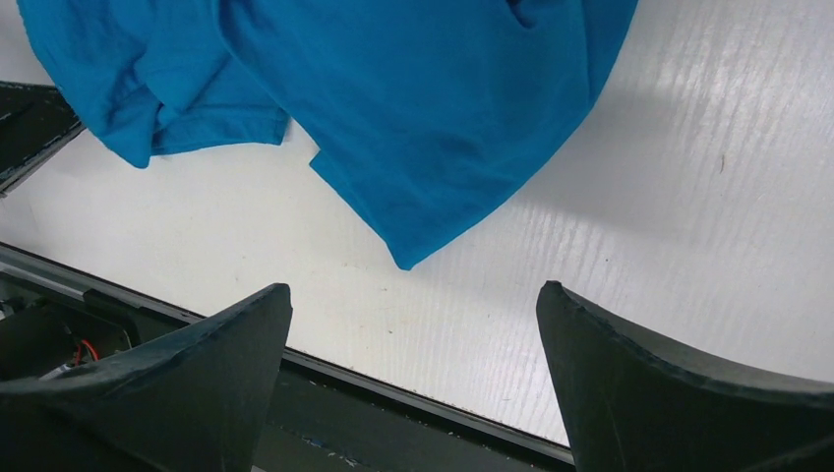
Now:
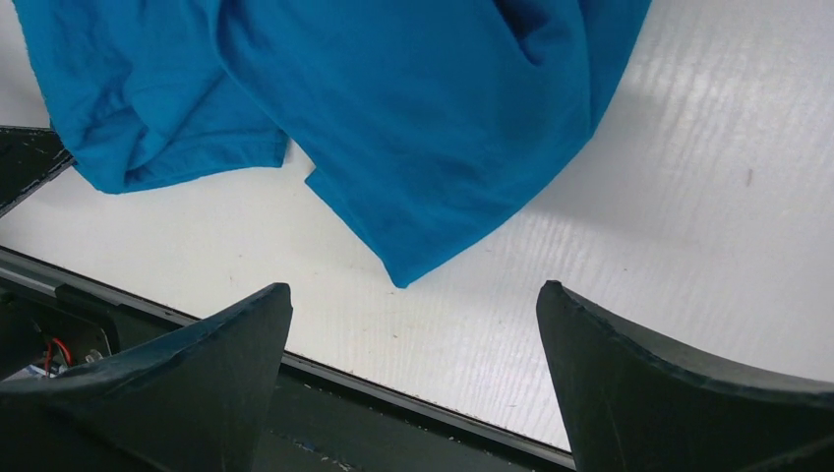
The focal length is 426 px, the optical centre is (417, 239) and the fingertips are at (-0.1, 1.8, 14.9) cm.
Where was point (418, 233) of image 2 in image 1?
[420, 214]
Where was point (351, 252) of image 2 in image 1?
[350, 246]
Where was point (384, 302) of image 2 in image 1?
[378, 298]
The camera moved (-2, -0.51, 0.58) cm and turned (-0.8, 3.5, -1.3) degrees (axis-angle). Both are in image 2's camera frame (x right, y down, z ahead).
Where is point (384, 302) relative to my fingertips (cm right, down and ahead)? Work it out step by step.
Match in image 1: (378, 298)
Lens distortion: small
With the camera's turn undone = (378, 298) rotated by (0.8, -3.5, 1.3) degrees = (350, 291)
Shift in x = 350 - 384 = -34 px
Pixels from centre = 350 - 417 = -67 px
Depth = (focal length × move right - pixels from centre × move ahead) / shift = (426 × (-2) - (-67) × 0.58) / (-34) = (-852 - (-38.86)) / (-34) = -813.14 / (-34) = 23.9 cm
Right of the camera = (x - centre x) × depth / focal length = (384 - 417) × 23.9 / 426 = -1.9 cm
Down from the camera = (y - centre y) × depth / focal length = (302 - 239) × 23.9 / 426 = 3.5 cm
From the fingertips = (right, down, depth) - fingertips = (-1.9, 3.5, 23.9) - (-0.1, 1.8, 14.9) = (-1.8, 1.7, 9.0) cm
Would closing now pinch that exact spot? no
